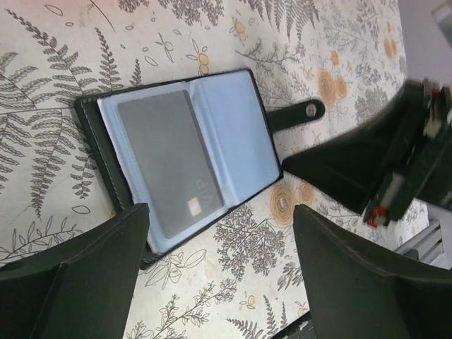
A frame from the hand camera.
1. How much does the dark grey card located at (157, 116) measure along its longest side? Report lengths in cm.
8.5 centimetres
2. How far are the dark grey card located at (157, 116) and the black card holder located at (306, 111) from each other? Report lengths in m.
0.143 metres
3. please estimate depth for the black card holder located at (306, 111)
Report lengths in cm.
27.1 centimetres
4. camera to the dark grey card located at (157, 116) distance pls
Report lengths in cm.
18.9 centimetres
